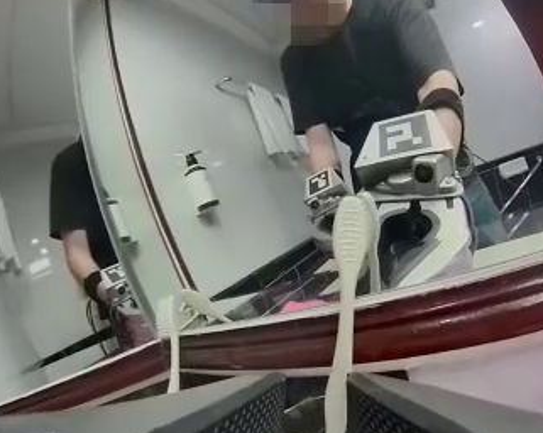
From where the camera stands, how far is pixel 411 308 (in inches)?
4.16

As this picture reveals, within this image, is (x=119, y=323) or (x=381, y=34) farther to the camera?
(x=381, y=34)

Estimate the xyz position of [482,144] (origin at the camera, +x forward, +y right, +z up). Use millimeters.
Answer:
(1556, 1610, 614)

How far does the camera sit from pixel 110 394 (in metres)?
0.228

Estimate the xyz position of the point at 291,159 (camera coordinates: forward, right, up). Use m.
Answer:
(1.305, 0.100, 0.292)

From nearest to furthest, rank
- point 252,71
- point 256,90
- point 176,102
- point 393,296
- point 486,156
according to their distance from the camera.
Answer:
point 393,296 < point 176,102 < point 256,90 < point 252,71 < point 486,156

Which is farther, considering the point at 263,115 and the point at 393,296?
the point at 263,115

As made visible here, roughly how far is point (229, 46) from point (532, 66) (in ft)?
6.926

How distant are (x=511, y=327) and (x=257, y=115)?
1184mm

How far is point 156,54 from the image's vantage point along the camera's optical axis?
2.670ft

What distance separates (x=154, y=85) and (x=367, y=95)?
0.646 m

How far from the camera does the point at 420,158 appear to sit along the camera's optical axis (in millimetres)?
197

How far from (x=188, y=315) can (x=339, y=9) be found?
2.414 feet

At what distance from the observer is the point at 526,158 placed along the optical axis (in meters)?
1.411

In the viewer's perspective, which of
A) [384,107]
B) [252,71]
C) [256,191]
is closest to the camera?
[384,107]

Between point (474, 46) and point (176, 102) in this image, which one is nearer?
point (176, 102)

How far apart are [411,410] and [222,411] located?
6.0cm

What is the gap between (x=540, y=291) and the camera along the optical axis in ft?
0.227

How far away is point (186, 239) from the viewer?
26.30 inches

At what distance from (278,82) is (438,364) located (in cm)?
173.6

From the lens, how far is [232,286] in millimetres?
733

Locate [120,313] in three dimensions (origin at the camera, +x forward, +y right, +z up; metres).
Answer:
(0.251, -0.165, -0.100)

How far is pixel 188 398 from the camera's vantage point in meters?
0.075
